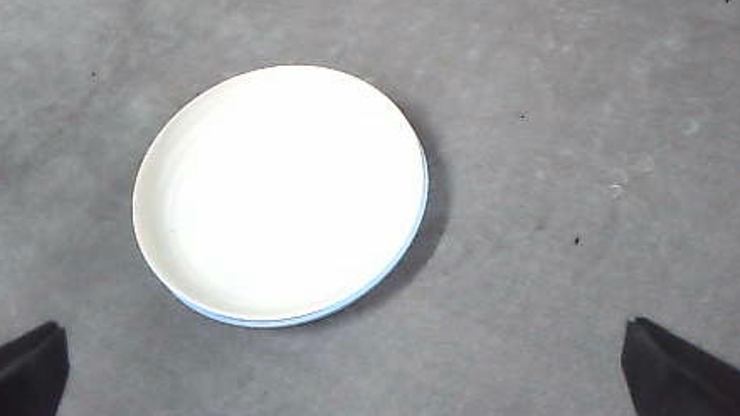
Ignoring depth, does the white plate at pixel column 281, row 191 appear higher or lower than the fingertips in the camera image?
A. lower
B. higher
B. higher
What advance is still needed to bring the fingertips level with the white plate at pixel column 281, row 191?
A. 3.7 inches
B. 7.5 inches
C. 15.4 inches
C. 15.4 inches
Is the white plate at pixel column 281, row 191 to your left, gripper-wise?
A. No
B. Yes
B. Yes
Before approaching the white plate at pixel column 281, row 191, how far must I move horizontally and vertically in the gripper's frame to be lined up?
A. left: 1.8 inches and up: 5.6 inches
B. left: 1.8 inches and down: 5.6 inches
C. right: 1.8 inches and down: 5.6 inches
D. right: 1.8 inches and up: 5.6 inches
B. left: 1.8 inches and down: 5.6 inches
